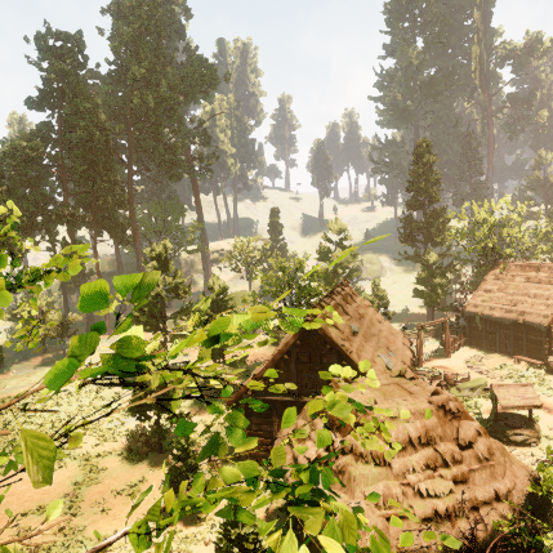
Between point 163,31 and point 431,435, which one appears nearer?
point 431,435

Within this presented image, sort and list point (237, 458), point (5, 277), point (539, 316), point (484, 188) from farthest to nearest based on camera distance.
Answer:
point (484, 188) → point (539, 316) → point (237, 458) → point (5, 277)

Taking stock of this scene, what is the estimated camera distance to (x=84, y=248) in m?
8.86

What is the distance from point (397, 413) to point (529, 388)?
13888 millimetres

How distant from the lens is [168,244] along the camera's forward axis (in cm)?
3310

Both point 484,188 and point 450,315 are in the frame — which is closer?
point 450,315

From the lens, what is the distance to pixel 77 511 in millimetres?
19050

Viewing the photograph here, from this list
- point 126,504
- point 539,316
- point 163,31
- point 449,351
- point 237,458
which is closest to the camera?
point 126,504

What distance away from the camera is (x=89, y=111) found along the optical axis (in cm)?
5128

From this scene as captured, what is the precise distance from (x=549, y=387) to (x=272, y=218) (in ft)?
160

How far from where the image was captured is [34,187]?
52.3m

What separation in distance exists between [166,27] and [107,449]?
6200 centimetres

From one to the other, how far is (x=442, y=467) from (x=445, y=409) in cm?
173

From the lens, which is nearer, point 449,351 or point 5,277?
point 5,277

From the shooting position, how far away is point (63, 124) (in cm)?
4985

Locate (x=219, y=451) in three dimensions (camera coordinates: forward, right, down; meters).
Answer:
(5.44, -0.75, 2.31)

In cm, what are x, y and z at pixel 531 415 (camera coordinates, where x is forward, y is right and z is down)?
(2245, 1385, 756)

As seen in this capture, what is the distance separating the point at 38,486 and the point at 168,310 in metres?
58.3

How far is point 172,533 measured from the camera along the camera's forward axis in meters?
4.29

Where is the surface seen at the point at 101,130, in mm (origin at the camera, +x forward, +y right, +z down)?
(51354, -21874, -18165)

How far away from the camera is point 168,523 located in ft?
15.2

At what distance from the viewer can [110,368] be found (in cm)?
311

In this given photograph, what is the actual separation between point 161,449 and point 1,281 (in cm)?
1949
